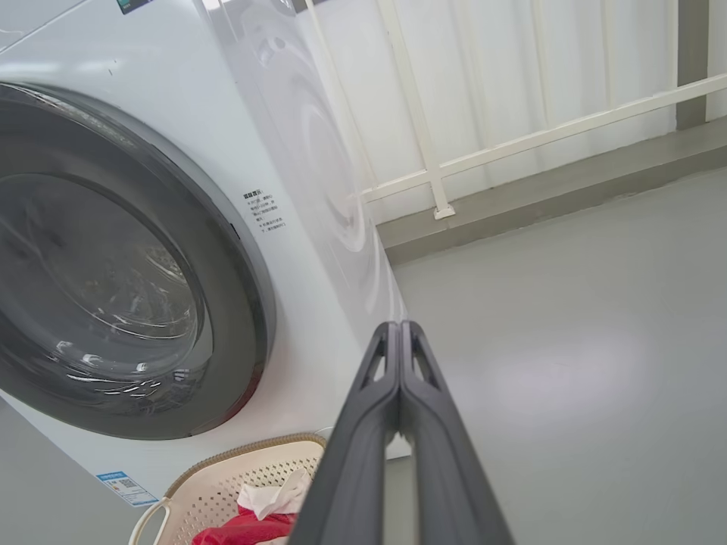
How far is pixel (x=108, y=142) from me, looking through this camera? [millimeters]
343 mm
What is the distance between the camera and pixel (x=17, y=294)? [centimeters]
52.1 cm
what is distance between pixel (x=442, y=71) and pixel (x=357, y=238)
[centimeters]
83.4 cm
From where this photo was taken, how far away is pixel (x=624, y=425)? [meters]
0.517 m
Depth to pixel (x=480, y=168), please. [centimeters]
131.0 cm
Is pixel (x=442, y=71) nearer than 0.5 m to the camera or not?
No
